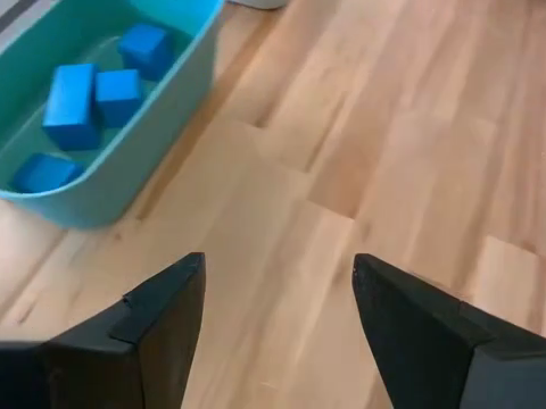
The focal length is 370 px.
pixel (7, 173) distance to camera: 260 millimeters
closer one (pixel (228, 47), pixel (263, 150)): Pixel (263, 150)
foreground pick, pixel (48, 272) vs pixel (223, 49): Pixel (48, 272)
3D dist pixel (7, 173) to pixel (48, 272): 87 millimeters
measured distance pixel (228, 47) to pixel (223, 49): 5 millimeters
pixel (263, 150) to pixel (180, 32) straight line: 125 millimeters
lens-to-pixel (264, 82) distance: 319 millimeters
